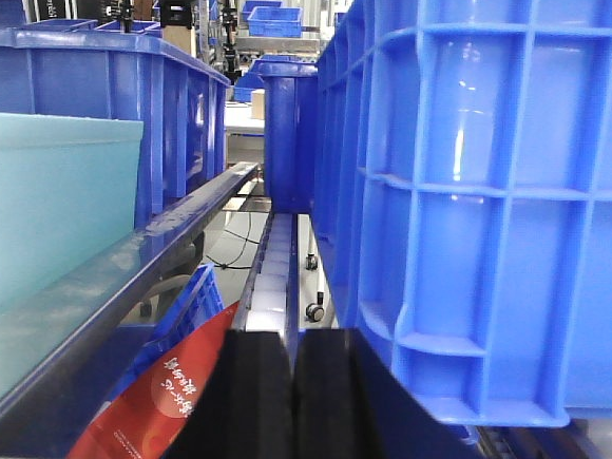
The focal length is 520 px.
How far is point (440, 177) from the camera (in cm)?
18.8
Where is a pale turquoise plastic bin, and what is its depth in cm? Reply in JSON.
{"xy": [43, 186], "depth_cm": 29.3}
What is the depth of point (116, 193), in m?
0.412
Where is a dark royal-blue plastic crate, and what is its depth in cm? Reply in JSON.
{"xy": [290, 81], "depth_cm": 58.4}
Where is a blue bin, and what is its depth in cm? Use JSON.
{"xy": [471, 212], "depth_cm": 18.9}
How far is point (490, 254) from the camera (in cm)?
19.0
